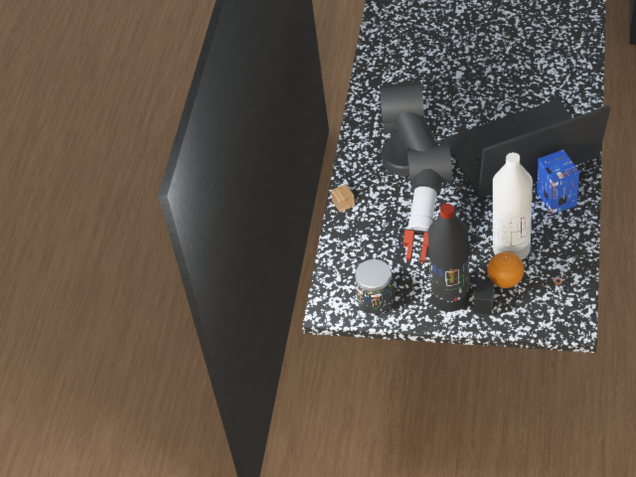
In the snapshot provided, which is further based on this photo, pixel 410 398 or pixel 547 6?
pixel 410 398

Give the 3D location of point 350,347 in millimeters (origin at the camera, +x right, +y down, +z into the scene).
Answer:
(99, 333, 4167)

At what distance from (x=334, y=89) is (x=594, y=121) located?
1794mm

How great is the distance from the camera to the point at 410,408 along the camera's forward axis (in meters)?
4.00

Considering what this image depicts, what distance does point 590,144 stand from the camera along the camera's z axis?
3308mm

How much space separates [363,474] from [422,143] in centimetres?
113.8

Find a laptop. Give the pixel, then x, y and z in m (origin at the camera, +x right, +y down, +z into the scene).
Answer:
(530, 146), at (0.500, -0.217, 3.209)

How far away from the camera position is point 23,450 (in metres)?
4.04

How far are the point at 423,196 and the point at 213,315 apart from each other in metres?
0.58

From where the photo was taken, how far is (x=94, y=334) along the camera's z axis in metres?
4.29

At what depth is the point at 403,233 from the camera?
315.3 centimetres

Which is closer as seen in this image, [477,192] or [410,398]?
[477,192]

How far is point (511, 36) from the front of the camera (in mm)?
3689

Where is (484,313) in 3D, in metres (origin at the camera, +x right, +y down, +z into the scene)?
(0.379, 0.171, 3.103)

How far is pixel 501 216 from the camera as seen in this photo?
3.08 meters

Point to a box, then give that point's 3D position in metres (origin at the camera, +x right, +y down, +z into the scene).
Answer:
(557, 182), at (0.562, -0.132, 3.190)

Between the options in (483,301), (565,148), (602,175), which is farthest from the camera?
(602,175)

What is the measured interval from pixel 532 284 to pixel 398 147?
49.1cm

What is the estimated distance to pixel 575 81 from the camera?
139.88 inches
